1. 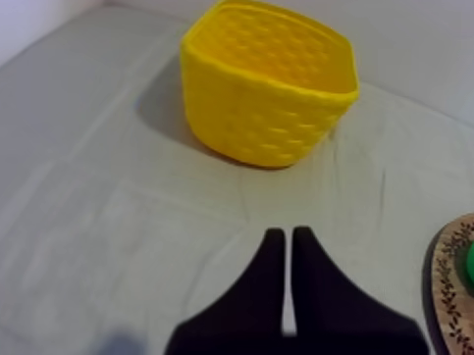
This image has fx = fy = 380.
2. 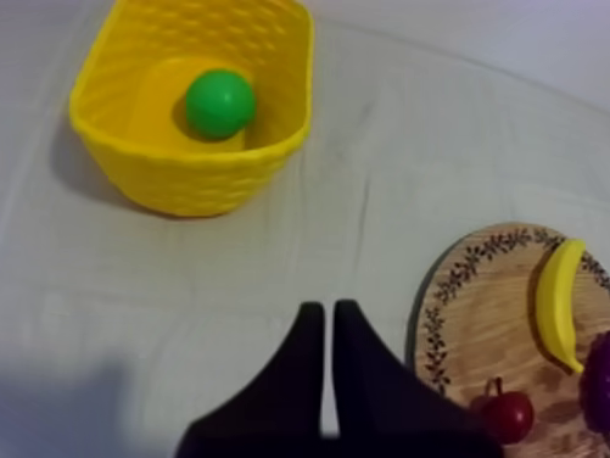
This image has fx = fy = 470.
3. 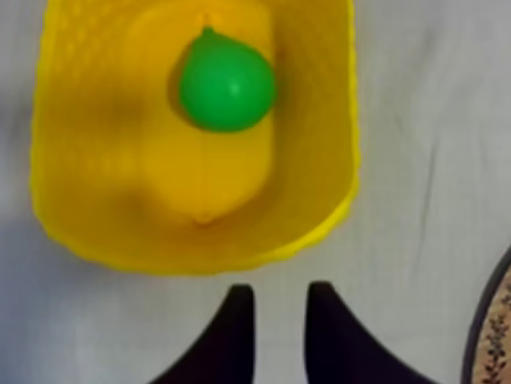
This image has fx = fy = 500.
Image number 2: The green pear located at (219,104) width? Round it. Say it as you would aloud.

Seven centimetres.

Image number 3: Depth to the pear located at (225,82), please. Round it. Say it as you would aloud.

Thirty-two centimetres.

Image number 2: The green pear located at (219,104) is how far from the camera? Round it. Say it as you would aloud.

Forty-three centimetres.

